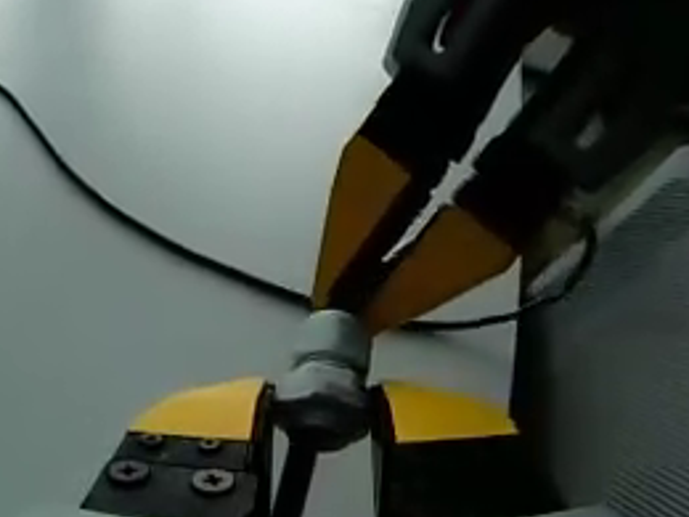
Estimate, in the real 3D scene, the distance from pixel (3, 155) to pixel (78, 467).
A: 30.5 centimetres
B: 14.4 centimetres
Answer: A
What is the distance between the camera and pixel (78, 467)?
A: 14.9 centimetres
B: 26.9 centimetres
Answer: B
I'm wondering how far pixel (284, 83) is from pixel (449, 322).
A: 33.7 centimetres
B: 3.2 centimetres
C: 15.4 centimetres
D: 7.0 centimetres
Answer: A
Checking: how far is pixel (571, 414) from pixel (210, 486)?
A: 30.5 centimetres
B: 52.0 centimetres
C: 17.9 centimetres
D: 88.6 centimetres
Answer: A
